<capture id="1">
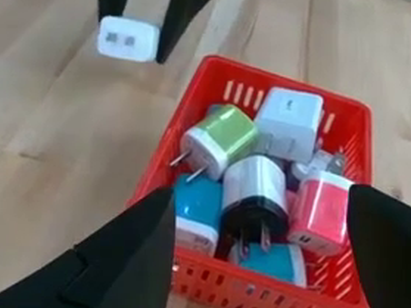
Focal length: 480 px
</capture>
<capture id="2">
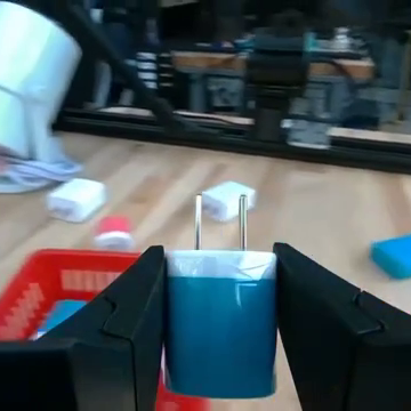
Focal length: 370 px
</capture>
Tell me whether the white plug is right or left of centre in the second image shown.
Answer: left
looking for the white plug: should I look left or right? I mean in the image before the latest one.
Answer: left
